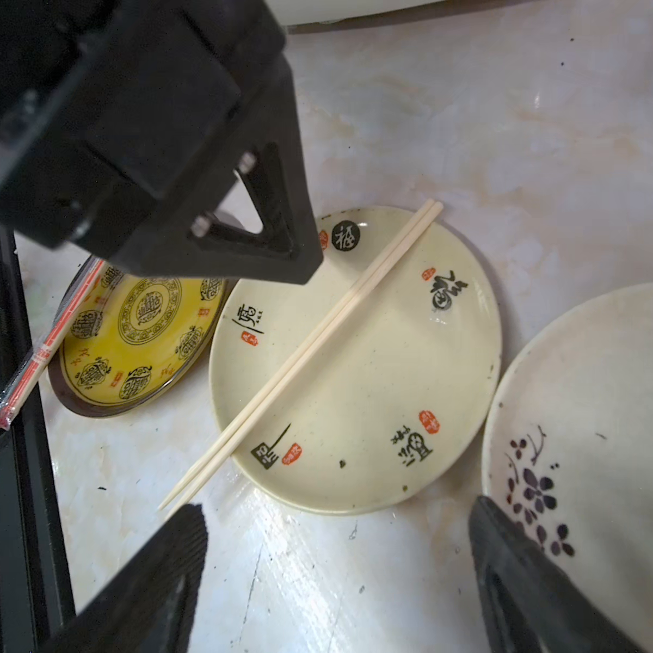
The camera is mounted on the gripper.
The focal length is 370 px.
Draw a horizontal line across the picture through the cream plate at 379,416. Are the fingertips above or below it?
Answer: The fingertips appear below the cream plate at 379,416 in the picture.
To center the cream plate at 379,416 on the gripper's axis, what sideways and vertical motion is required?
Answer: Shift 20 mm to the right and 33 mm down.
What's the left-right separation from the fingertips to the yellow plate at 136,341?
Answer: 140 mm to the left or so.
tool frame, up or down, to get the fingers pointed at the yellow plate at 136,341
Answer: You'd move down.
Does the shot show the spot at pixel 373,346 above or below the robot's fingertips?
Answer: The spot at pixel 373,346 appears above the robot's fingertips in the shot.
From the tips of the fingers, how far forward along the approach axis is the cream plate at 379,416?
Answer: Estimated 76 mm.
